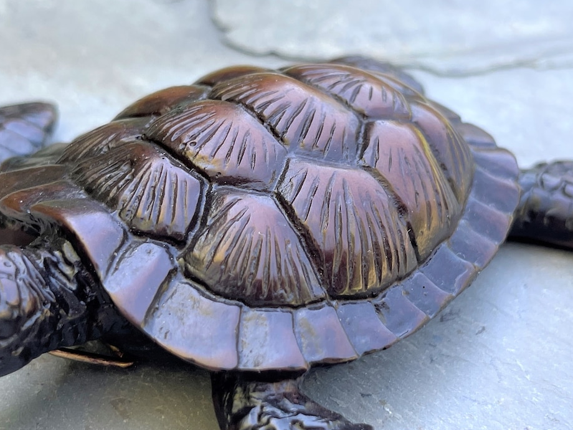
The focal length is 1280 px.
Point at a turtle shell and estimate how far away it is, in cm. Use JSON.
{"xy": [275, 214], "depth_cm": 23.4}
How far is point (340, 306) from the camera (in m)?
0.234
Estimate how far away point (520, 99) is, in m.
0.336
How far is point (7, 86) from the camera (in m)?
0.324
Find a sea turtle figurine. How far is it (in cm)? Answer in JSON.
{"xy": [264, 271], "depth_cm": 23.0}
